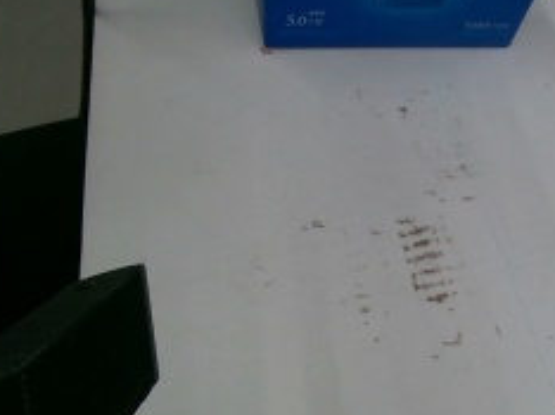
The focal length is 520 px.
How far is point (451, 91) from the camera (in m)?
0.48
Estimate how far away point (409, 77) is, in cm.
47.7
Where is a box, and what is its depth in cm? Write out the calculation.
Pixel: (402, 8)
Endpoints: (259, 9), (527, 9)
Size in pixels = 527 - 259 = 268 px
Physical size ≈ 24.6 cm
Depth = focal length · physical size / size in pixels = 520 · 24.6 / 268 = 47.7 cm
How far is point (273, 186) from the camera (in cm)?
39.6
